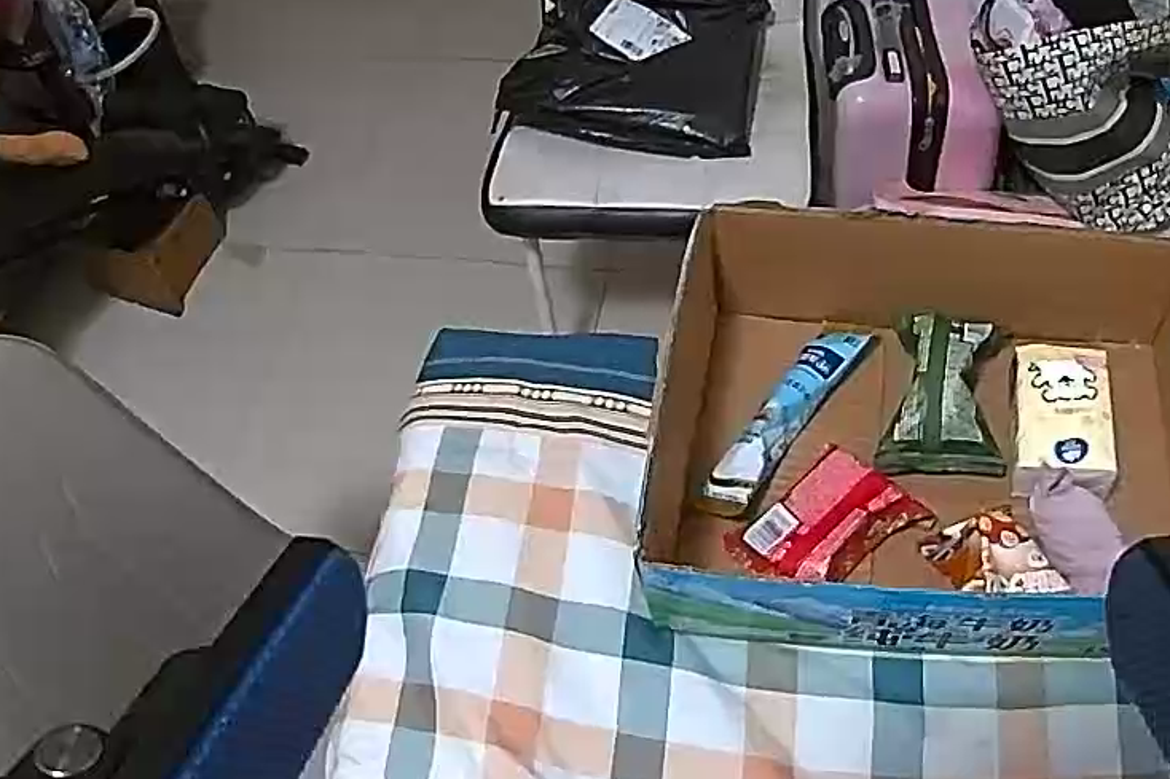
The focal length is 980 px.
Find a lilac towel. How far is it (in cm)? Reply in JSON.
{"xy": [1071, 523], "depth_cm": 52.7}
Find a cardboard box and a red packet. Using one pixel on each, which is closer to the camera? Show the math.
Cardboard box: pixel (160, 271), depth ≈ 159.5 cm
Red packet: pixel (842, 508), depth ≈ 55.2 cm
Depths: 55.2 < 159.5
Answer: red packet
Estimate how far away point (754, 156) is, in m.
1.238
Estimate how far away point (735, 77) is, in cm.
128.6
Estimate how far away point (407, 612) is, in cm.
54.2
